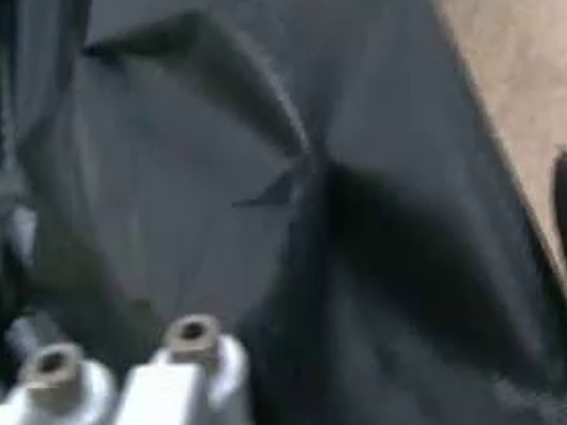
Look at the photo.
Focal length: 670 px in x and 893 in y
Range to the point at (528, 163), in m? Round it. 0.46 meters
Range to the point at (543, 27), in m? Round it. 0.50 meters
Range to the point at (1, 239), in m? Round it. 0.19 meters
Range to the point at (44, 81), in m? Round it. 0.19 meters
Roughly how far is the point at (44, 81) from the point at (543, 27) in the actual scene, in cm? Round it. 43 centimeters
